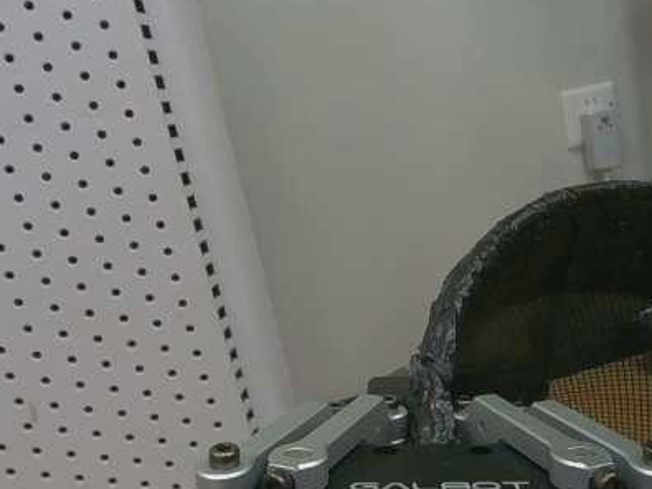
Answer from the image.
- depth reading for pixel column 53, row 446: 390 millimetres.
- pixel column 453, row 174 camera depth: 915 millimetres.
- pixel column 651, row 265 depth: 269 millimetres.
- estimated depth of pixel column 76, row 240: 371 millimetres.
